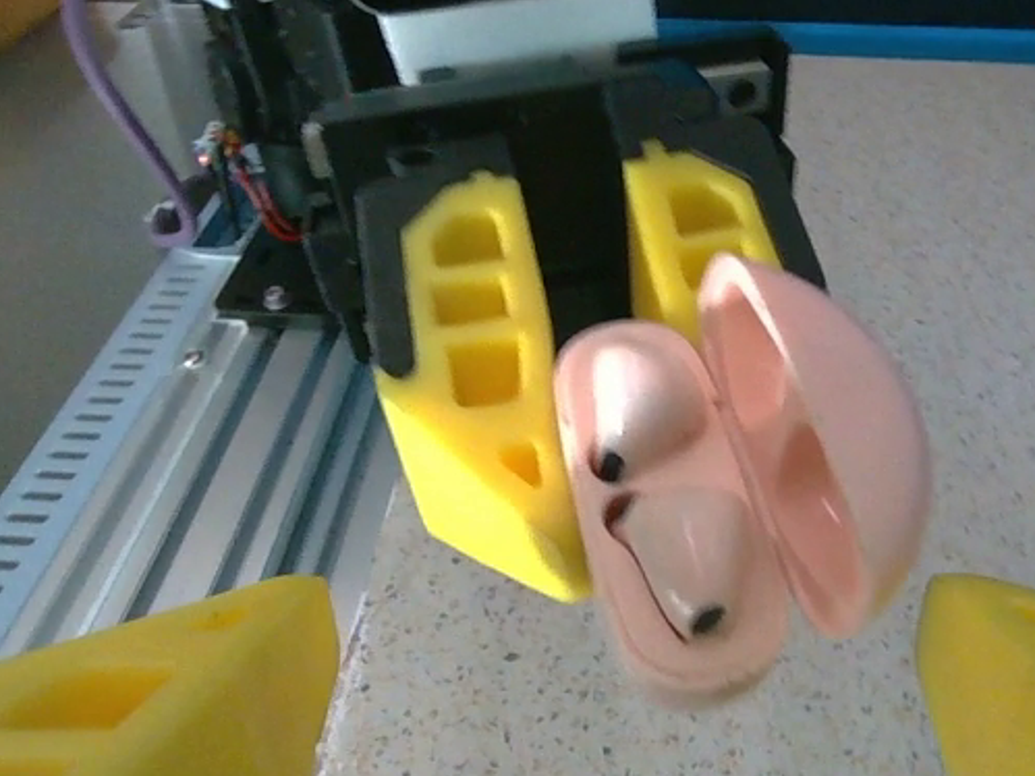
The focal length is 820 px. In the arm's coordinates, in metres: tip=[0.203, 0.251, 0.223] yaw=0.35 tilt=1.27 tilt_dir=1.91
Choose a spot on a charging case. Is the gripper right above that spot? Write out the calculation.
Charging case: pixel (809, 432)
Going straight down, the gripper lands at: (624, 617)
Offset right in the image ~ 0.020 m
Offset up in the image ~ 0.012 m
Image right, in the arm's axes = (cos(yaw), sin(yaw)) = (cos(0.35), sin(0.35)) = (0.939, 0.343)
Image up, in the arm's axes = (-sin(yaw), cos(yaw)) = (-0.343, 0.939)
Move = offset right * image right + offset up * image up = 0.020 * (0.939, 0.343) + 0.012 * (-0.343, 0.939) = (0.015, 0.018) m
Target = tip + move = (0.203, 0.251) + (0.015, 0.018) = (0.218, 0.269) m
Distance to move = sqrt(0.015**2 + 0.018**2) = 0.023 m
Lined up (within 0.02 m)? 0.023 >= 0.02, so no
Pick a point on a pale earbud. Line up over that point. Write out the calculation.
Pale earbud: pixel (685, 534)
Going straight down, the gripper lands at: (624, 617)
Offset right in the image ~ 0.007 m
Offset up in the image ~ 0.004 m
Image right, in the arm's axes = (cos(yaw), sin(yaw)) = (cos(0.35), sin(0.35)) = (0.939, 0.343)
Image up, in the arm's axes = (-sin(yaw), cos(yaw)) = (-0.343, 0.939)
Move = offset right * image right + offset up * image up = 0.007 * (0.939, 0.343) + 0.004 * (-0.343, 0.939) = (0.005, 0.006) m
Target = tip + move = (0.203, 0.251) + (0.005, 0.006) = (0.208, 0.257) m
Distance to move = sqrt(0.005**2 + 0.006**2) = 0.008 m
Lined up already (within 0.02 m)? 0.008 < 0.02, so yes
